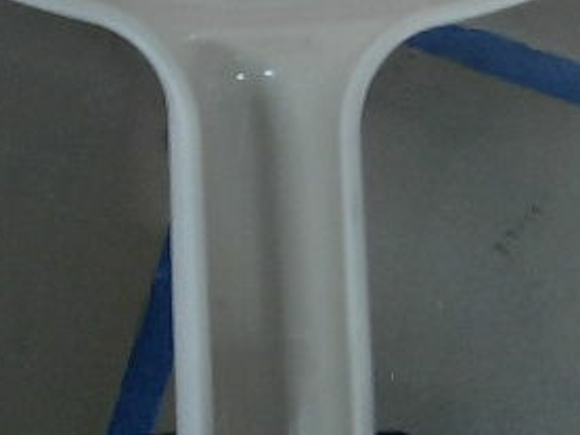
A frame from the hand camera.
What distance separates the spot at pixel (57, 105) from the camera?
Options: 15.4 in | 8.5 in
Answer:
8.5 in
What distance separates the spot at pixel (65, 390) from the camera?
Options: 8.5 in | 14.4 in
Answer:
8.5 in
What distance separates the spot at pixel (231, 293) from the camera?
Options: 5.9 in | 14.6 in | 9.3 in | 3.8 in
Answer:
5.9 in
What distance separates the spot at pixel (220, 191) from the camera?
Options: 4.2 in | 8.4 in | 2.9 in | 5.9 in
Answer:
5.9 in
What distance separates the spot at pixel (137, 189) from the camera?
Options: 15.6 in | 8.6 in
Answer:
8.6 in
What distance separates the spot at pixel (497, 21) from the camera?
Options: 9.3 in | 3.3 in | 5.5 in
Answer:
9.3 in
